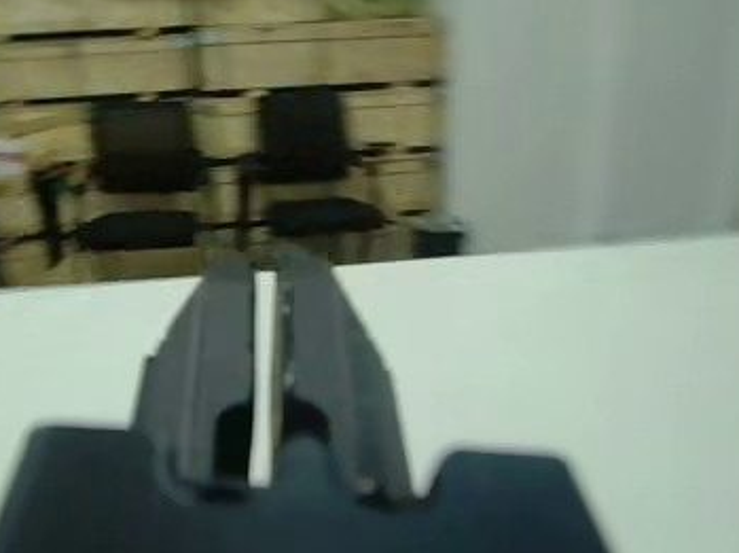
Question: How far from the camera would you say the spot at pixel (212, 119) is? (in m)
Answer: 2.68 m

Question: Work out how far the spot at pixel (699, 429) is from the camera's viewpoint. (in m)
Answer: 0.38 m

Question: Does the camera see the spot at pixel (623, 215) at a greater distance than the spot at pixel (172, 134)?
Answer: Yes

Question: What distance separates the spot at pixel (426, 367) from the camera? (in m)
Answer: 0.45 m

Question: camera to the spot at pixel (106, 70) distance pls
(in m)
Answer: 2.64 m

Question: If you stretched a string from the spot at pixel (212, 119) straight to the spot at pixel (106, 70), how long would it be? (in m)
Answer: 0.51 m

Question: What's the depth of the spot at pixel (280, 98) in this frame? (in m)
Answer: 2.52 m

